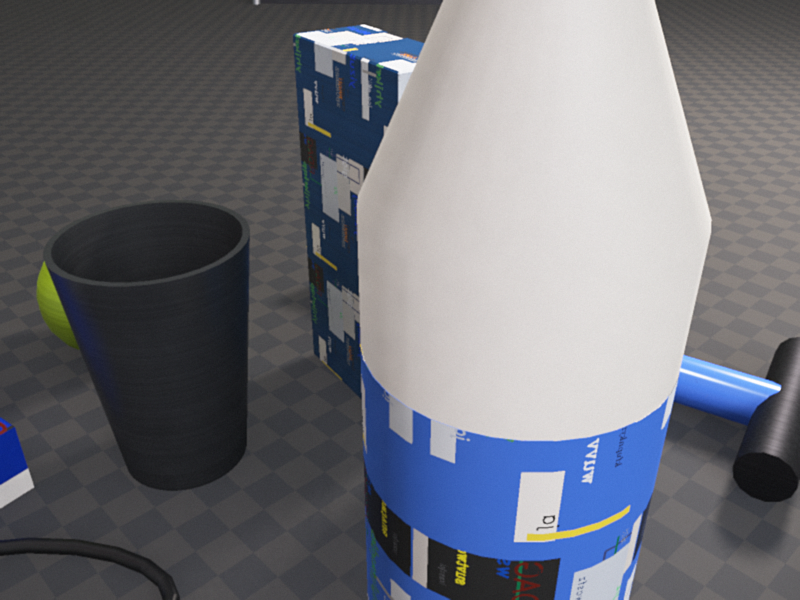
> Could you estimate how far the point at 631,381 is from the camera? (Unit: cm) Just the number.
15.3
> Figure out whether the cup at pixel 162,332 or the point at 615,528 is nearer the camera.
point at 615,528
> Is the point at 757,465 more in the foreground than the point at 769,354?
Yes.
> Answer this for the image: the point at 580,518 closer to the camera than the point at 727,424?
Yes.
